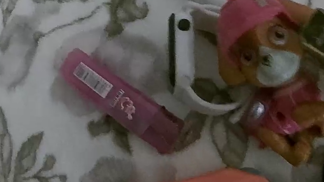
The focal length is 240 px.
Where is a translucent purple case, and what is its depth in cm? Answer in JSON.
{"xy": [115, 97], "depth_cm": 11.6}
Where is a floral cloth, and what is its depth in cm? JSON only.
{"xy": [2, 77], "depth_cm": 13.0}
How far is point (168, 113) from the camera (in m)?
0.117
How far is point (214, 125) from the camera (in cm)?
12.4
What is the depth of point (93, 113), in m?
0.126
